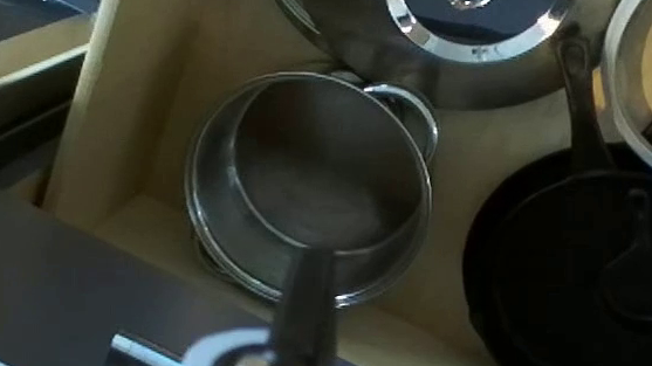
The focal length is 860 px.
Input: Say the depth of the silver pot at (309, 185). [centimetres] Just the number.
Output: 83.2
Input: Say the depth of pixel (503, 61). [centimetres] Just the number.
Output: 67.0
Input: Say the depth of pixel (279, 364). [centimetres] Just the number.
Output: 11.7
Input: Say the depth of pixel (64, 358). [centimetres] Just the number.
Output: 47.5
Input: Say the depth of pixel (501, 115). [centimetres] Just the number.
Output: 76.6
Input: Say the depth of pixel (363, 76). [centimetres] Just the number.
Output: 74.3
